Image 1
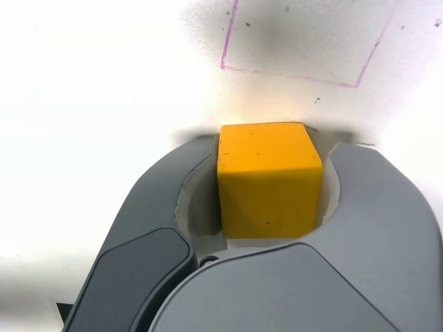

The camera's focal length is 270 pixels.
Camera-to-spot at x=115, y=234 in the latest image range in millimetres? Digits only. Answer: 79
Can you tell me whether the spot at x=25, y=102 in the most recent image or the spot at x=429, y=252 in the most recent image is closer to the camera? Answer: spot at x=429, y=252 in the most recent image
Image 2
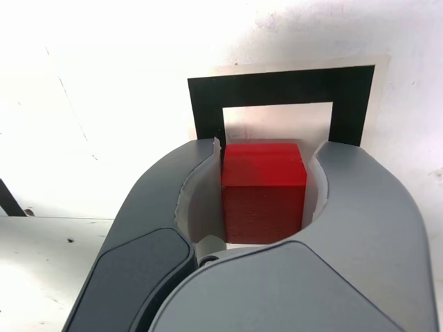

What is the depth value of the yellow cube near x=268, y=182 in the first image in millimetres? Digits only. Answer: 103
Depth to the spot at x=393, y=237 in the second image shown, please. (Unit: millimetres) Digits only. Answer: 66
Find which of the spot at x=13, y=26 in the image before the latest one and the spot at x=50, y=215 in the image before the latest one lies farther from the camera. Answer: spot at x=50, y=215 in the image before the latest one
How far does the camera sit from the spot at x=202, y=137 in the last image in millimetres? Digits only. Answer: 170
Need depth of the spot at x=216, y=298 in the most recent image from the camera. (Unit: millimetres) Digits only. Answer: 57
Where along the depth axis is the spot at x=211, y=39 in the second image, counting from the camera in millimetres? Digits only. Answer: 138
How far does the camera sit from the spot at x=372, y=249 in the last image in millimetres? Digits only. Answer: 64
